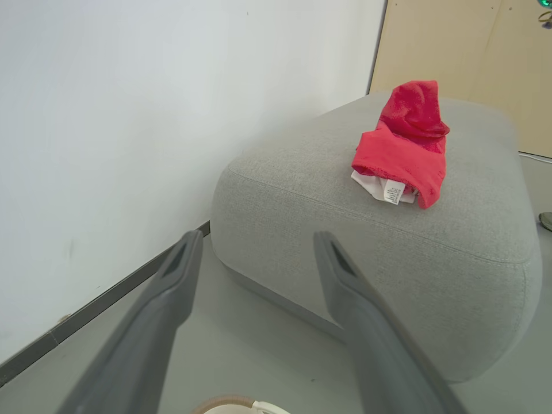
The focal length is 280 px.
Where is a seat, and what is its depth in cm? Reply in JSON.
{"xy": [413, 259], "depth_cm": 36.9}
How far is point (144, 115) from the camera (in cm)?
56.9
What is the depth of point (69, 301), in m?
0.558
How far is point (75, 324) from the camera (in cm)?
57.5
